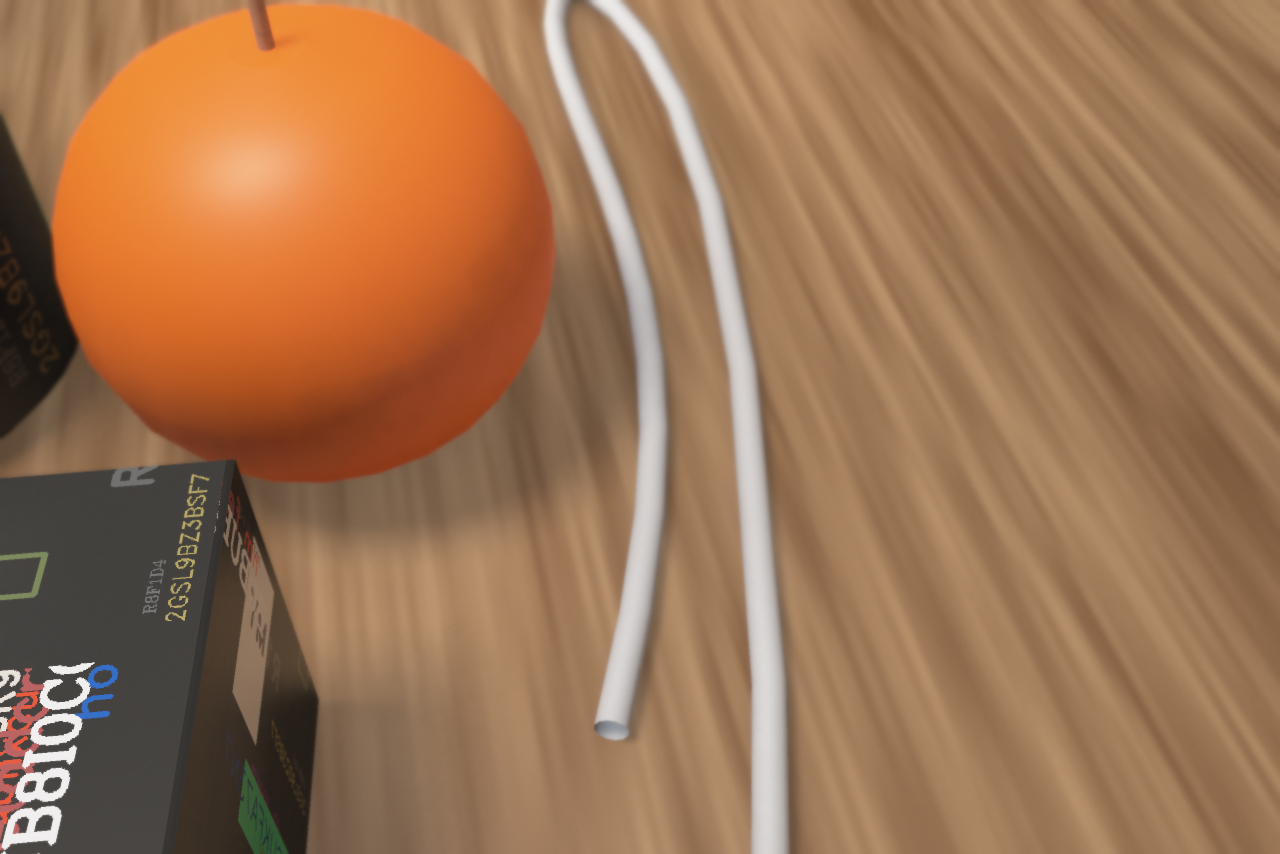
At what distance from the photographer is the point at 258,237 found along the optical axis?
0.588 feet

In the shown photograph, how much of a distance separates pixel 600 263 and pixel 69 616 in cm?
14.9

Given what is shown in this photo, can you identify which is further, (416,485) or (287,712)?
(416,485)

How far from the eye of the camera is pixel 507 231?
198mm

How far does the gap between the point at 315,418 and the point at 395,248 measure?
0.092ft

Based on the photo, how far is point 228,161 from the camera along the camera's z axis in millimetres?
180

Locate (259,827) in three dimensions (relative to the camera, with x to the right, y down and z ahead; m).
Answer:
(-0.045, 0.048, 0.158)

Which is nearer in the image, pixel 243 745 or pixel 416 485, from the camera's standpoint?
pixel 243 745

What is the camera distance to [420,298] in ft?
0.616

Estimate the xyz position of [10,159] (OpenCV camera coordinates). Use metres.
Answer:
(-0.106, -0.045, 0.223)

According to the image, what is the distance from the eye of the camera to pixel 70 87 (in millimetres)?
321

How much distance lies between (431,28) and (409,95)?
158 mm

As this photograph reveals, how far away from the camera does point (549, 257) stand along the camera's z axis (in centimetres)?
21.4

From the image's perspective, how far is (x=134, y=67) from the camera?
0.198 meters

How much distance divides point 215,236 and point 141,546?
4.9 cm

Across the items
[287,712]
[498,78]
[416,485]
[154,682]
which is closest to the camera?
[154,682]

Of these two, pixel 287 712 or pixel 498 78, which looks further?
pixel 498 78

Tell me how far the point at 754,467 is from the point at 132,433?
11.3cm

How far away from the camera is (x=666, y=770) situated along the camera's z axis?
191 millimetres

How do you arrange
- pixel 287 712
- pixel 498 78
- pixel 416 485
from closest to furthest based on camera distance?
pixel 287 712 < pixel 416 485 < pixel 498 78

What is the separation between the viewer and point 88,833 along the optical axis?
12.6cm

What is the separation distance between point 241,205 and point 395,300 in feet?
0.079

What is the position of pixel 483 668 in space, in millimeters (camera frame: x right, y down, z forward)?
(-24, 37, 203)
